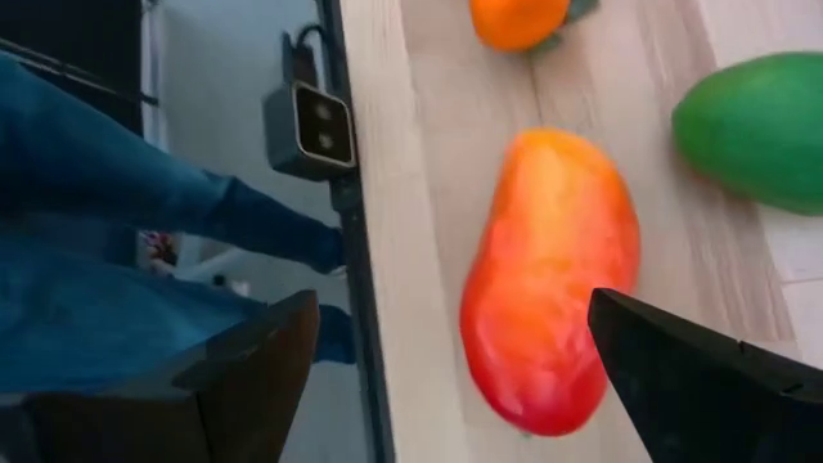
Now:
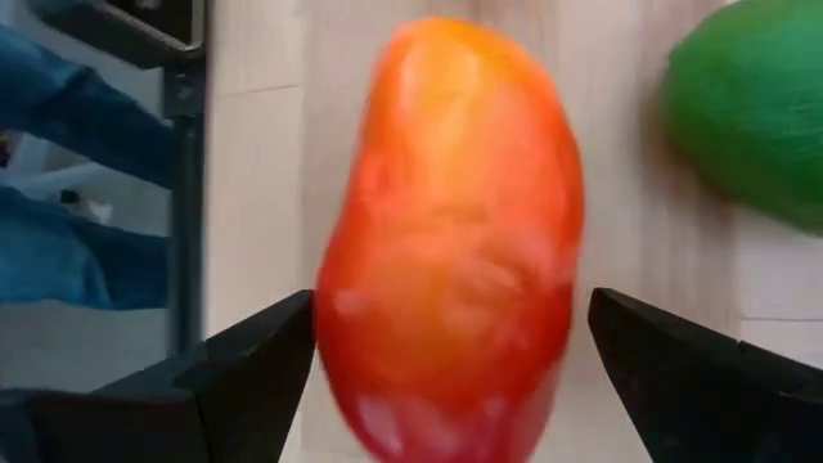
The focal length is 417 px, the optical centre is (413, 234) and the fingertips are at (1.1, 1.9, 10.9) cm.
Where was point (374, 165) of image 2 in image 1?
[500, 235]
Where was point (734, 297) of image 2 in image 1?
[772, 268]
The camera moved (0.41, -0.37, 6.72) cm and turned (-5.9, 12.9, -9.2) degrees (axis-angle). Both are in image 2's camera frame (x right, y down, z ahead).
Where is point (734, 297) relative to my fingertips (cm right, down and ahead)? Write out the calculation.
Match in image 1: (772, 268)
Lens distortion: small
Without the rotation = (772, 268) rotated by (5.9, -12.9, 9.2) degrees = (626, 265)
Parallax in x = 626 - 734 = -108 px
Pixels from centre = 626 - 413 = 213 px
Depth = (focal length * move right - pixels from centre * move ahead) / parallax = (417 * 0.41 - 213 * 6.72) / (-108) = (170.97 - 1431.36) / (-108) = -1260.39 / (-108) = 11.7 cm
Right of the camera ~ 9.2 cm
Down from the camera ~ 1.8 cm
Offset = (right, down, depth) - fingertips = (9.2, 1.8, 11.7) - (1.1, 1.9, 10.9) = (8.1, -0.1, 0.8) cm
Is that point where the fingertips would close? no
